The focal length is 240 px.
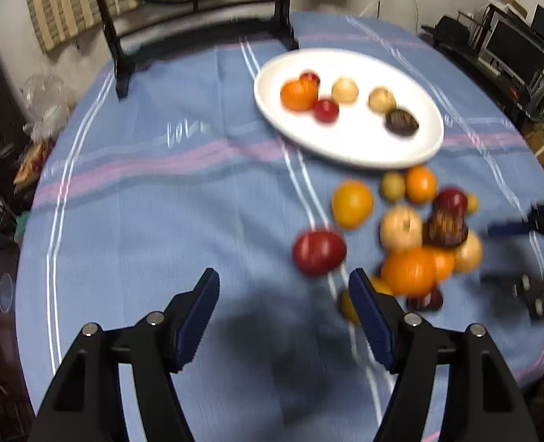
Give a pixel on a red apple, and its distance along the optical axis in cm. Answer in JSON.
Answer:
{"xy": [318, 252], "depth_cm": 16.8}

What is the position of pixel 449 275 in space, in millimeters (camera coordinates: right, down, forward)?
(158, 51, 168)

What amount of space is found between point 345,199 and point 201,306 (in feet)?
0.486

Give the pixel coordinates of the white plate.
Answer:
[346, 149]

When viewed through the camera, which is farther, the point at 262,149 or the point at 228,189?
the point at 262,149

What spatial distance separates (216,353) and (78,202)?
0.236 metres

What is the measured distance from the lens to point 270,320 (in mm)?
176

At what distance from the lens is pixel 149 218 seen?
0.215 metres

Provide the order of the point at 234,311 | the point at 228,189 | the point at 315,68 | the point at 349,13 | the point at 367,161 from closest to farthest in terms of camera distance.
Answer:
the point at 234,311 → the point at 367,161 → the point at 228,189 → the point at 315,68 → the point at 349,13

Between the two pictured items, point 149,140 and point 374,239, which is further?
point 149,140

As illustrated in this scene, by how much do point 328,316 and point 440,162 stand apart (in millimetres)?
235

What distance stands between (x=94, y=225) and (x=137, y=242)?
69 millimetres

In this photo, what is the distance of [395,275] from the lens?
154 millimetres

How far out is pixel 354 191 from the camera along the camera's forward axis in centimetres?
19.6

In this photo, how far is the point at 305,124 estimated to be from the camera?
0.868 feet

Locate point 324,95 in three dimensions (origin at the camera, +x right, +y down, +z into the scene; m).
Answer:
(0.071, -0.173, 0.294)

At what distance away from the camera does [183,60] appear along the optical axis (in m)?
0.371

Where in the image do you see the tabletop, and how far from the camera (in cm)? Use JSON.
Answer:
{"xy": [146, 215], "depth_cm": 21.7}

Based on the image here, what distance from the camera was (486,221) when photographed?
206 mm

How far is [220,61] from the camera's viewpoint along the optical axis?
0.357 metres
